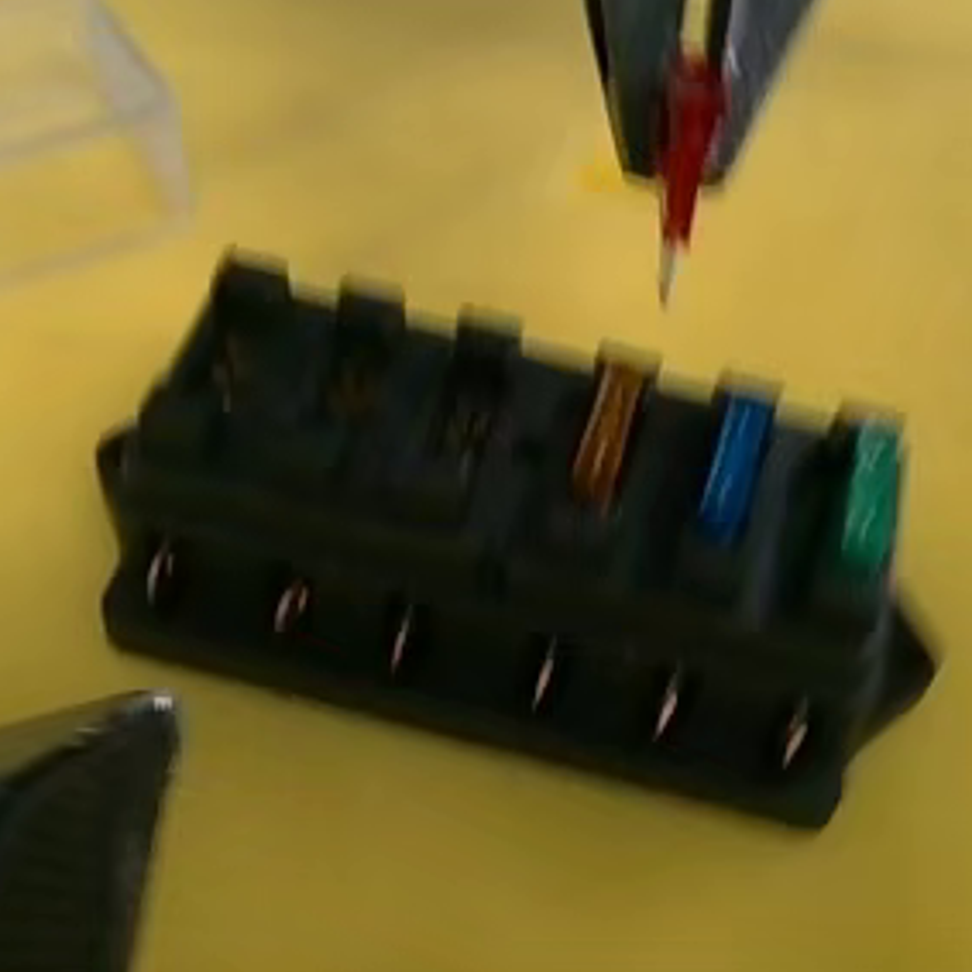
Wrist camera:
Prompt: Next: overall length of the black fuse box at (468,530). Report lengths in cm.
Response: 10.3 cm

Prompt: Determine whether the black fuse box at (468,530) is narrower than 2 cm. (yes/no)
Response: no

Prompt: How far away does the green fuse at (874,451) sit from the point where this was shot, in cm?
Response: 16.1 cm

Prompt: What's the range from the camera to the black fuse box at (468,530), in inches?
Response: 6.1 in

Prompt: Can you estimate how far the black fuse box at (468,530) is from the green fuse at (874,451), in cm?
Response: 5.0 cm

